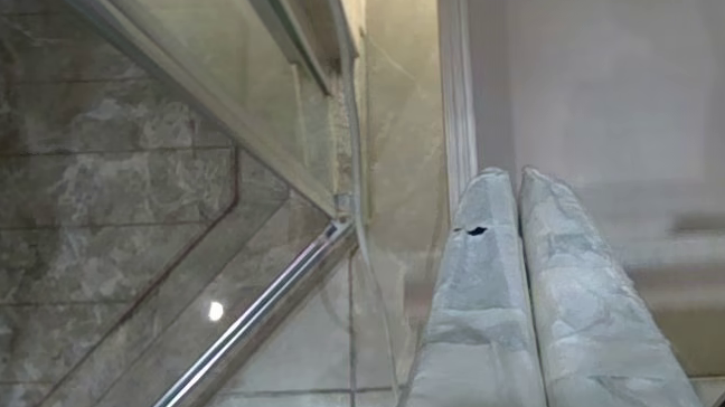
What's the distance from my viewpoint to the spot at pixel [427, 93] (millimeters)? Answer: 778 millimeters
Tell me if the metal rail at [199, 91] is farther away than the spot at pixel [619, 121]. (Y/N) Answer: N
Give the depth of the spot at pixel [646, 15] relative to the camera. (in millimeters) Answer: 499 millimeters
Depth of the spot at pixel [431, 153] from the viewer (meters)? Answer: 0.765 meters
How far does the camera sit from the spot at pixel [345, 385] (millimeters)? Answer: 727 millimeters
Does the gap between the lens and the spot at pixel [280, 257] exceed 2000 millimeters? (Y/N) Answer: N
